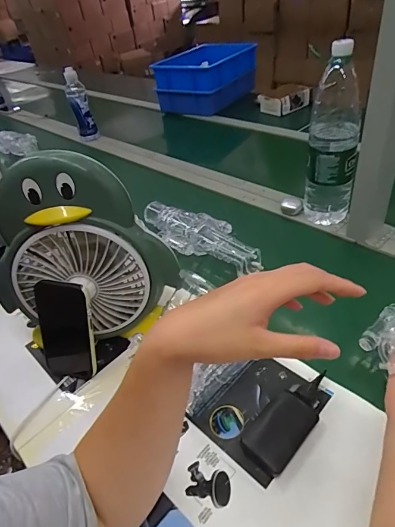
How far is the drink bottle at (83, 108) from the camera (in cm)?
126.3
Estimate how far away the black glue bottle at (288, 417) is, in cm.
43.9
